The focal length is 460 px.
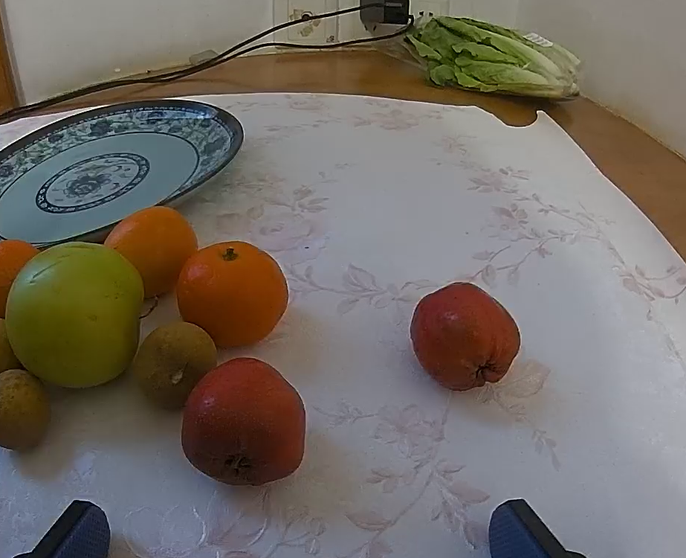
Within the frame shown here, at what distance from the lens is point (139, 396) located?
12.9 centimetres

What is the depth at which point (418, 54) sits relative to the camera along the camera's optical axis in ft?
1.578

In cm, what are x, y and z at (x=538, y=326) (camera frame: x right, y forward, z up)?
(7.6, 16.6, -1.6)

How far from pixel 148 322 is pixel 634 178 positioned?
0.398m

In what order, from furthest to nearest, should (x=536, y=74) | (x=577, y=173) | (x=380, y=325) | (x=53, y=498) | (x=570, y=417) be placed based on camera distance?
(x=536, y=74) → (x=577, y=173) → (x=380, y=325) → (x=570, y=417) → (x=53, y=498)

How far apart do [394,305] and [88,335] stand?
0.346 ft

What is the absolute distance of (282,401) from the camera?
10.5 centimetres

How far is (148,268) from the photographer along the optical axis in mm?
153

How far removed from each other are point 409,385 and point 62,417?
0.111 metres

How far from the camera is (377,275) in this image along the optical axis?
18.2 centimetres

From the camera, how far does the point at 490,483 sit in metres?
0.116

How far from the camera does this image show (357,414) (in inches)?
5.17

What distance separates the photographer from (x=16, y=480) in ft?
0.328

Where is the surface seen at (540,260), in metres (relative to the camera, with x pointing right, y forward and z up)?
(0.092, 0.200, 0.012)

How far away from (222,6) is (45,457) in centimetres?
56.5

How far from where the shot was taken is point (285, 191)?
0.761ft

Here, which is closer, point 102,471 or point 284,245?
point 102,471

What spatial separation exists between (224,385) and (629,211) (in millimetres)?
267

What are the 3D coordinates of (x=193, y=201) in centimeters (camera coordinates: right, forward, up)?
(-7.4, 22.1, 4.1)

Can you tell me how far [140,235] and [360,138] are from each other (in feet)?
0.596

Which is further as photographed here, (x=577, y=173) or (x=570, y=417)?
(x=577, y=173)

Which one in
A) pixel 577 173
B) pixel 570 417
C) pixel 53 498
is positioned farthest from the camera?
pixel 577 173
